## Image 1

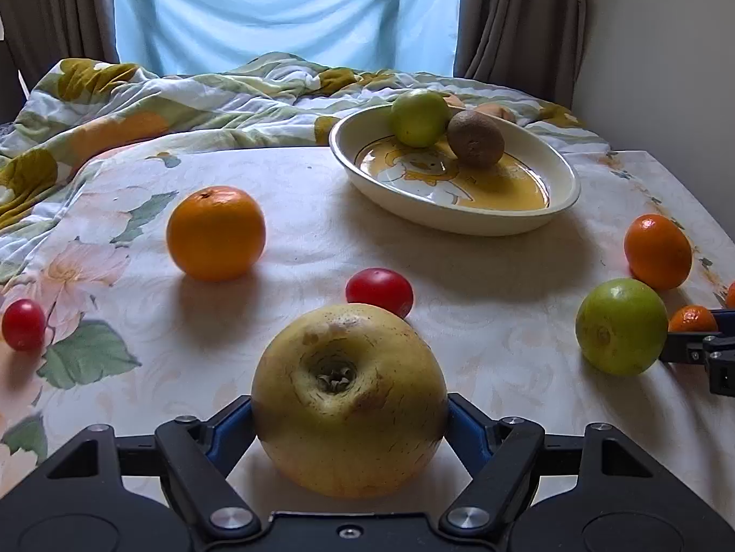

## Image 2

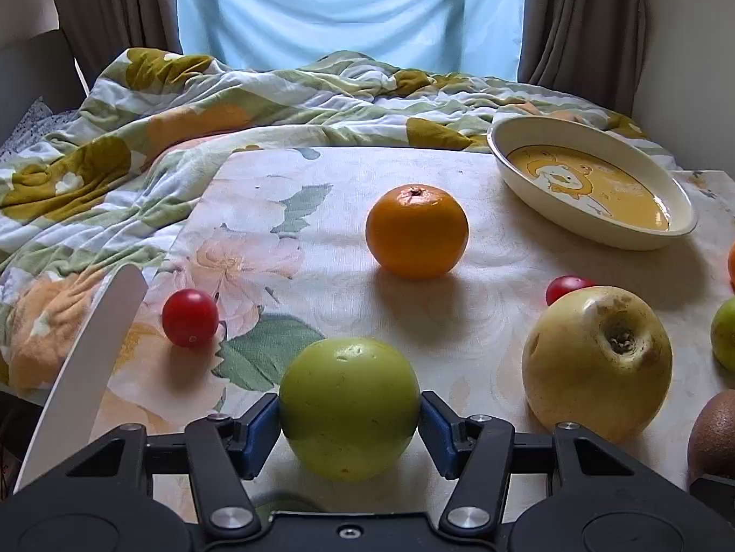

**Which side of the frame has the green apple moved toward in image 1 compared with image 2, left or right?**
right

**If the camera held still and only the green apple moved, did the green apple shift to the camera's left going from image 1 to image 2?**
yes

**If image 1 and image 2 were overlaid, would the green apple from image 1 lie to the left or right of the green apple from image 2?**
right

